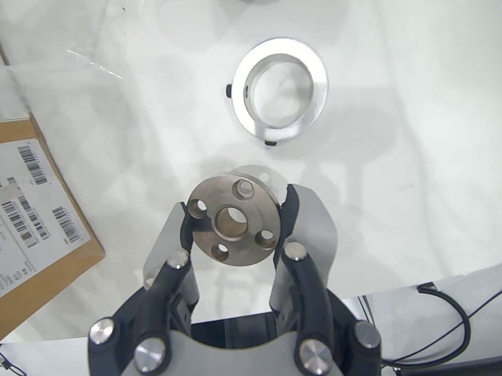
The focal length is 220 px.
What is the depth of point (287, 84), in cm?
11.9
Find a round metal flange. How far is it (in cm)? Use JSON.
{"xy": [237, 229], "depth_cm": 11.7}
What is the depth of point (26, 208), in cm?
16.2
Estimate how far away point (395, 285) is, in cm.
14.6
